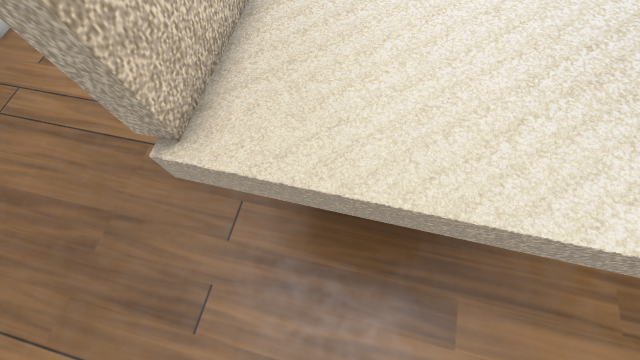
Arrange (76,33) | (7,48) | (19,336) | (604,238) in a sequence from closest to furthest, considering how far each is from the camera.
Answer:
(76,33) < (604,238) < (19,336) < (7,48)

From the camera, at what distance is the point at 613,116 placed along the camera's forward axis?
10.38 inches

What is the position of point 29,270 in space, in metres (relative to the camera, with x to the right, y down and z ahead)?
(-0.742, 0.231, 0.751)

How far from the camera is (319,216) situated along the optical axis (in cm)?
76.1

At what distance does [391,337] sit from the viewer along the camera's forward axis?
0.643 meters

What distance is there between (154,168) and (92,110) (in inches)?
13.14

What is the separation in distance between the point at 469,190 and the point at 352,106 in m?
0.129

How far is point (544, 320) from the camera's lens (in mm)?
638

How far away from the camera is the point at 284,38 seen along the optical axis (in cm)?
32.7

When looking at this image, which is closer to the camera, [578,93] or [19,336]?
[578,93]

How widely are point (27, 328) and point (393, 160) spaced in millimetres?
948

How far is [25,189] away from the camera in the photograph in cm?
84.6

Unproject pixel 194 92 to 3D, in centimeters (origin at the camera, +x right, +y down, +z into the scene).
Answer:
(-12.2, -8.5, 28.7)

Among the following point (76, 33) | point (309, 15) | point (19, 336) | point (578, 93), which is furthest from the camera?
point (19, 336)

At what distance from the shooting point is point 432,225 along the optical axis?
261 millimetres

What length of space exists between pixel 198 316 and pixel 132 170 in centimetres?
46.2

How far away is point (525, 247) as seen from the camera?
25.4 centimetres

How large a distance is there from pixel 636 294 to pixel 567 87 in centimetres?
68.1

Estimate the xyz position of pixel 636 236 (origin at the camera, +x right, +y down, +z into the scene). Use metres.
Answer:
(0.239, 0.043, 0.222)

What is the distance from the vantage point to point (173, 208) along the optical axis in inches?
31.30

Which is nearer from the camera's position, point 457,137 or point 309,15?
point 457,137

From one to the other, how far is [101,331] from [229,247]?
1.110 ft

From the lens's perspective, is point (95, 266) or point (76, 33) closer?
point (76, 33)
